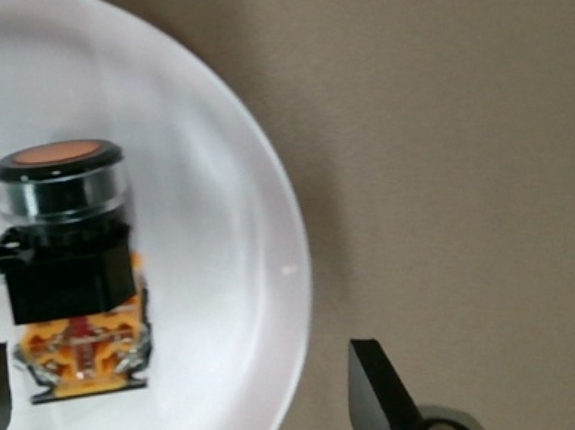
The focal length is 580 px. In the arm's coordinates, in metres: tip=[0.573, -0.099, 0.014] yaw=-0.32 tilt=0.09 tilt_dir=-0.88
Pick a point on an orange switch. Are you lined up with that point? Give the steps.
Orange switch: pixel (67, 256)
Where the gripper would land: (177, 329)
Gap right in the picture: about -0.027 m
Gap up in the picture: about 0.034 m
Picture right, in the arm's axes = (cos(yaw), sin(yaw)) = (cos(-0.32), sin(-0.32)) = (0.949, -0.315)
Picture up, in the arm's axes = (-sin(yaw), cos(yaw)) = (0.315, 0.949)
Move = gap right * picture right + gap up * picture up = -0.027 * (0.949, -0.315) + 0.034 * (0.315, 0.949) = (-0.015, 0.041) m
Target = tip + move = (0.573, -0.099) + (-0.015, 0.041) = (0.558, -0.058) m
Distance to move = sqrt((-0.015)^2 + 0.041^2) = 0.044 m
Lined up (within 0.02 m)? 0.044 >= 0.02, so no
